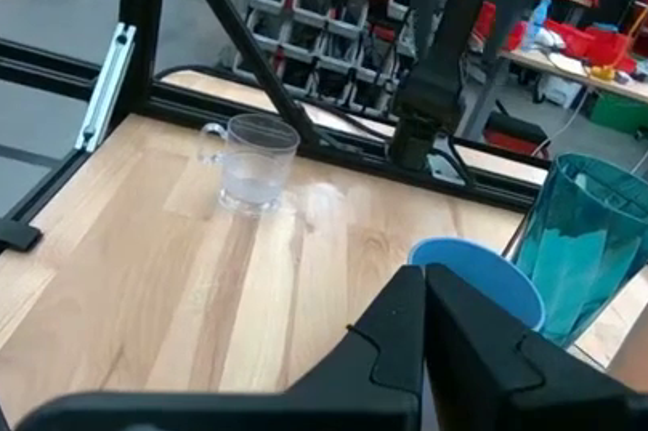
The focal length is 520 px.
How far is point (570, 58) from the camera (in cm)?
239.3
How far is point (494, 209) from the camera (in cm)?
72.2
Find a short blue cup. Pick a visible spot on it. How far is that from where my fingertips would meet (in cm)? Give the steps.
Where the fingertips would meet: at (420, 285), depth ≈ 10.9 cm
Short blue cup: at (486, 271), depth ≈ 32.2 cm
Forward = object depth − fingertip depth = 32.2 − 10.9 = 21.3 cm
Right of the fingertips ≈ 6.2 cm
Down from the fingertips ≈ 2.8 cm
Distance = √(forward² + right² + down²) = √(21.3² + 6.2² + 2.8²) = 22.4 cm
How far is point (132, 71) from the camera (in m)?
0.597
